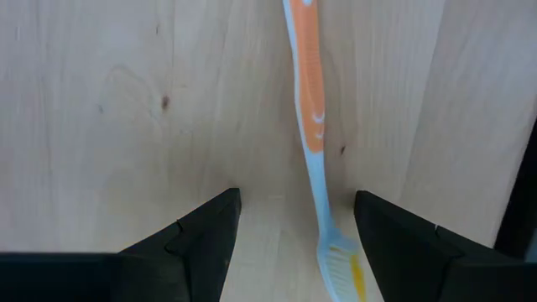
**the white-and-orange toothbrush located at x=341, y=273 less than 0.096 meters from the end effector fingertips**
yes

